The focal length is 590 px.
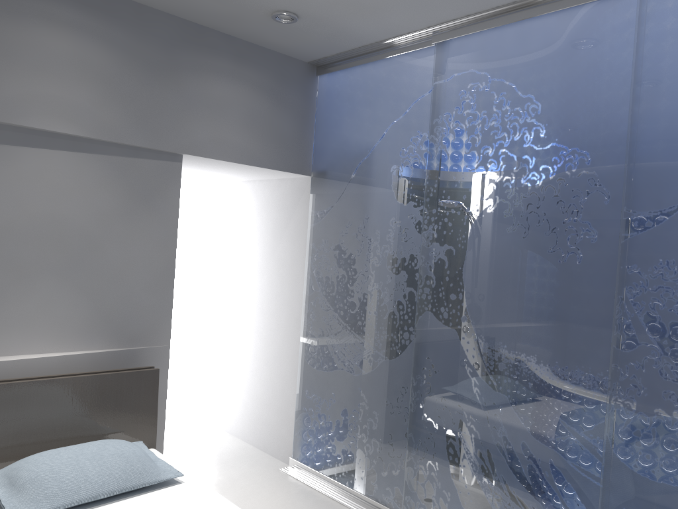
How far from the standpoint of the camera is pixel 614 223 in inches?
96.4

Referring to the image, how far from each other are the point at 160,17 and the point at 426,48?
147 cm

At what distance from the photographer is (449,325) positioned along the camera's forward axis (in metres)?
3.05

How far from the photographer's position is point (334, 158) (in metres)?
3.81

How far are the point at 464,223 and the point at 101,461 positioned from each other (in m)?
2.02

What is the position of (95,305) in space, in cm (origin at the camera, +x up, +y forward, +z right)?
(-27, 309, -128)

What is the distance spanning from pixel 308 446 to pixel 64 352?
1681 mm

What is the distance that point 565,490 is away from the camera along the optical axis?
2559mm

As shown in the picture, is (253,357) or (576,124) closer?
(576,124)

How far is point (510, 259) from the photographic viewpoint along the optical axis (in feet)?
9.19

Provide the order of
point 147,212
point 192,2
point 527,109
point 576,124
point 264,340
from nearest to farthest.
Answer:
1. point 576,124
2. point 527,109
3. point 192,2
4. point 147,212
5. point 264,340

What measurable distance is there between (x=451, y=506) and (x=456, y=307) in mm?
1015

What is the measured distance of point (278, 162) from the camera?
381 cm

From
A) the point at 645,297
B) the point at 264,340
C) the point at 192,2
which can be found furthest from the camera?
the point at 264,340

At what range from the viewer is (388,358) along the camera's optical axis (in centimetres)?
339

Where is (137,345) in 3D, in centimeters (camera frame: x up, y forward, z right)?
(-50, 326, -112)

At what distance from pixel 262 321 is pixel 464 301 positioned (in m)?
1.86

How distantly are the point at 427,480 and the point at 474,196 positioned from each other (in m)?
1.51

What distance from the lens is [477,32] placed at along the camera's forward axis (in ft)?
9.84

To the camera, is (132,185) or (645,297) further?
(132,185)

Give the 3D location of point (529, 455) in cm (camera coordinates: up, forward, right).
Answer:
(-92, 269, 87)

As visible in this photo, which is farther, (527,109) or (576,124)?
(527,109)

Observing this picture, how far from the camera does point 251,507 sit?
11.1ft
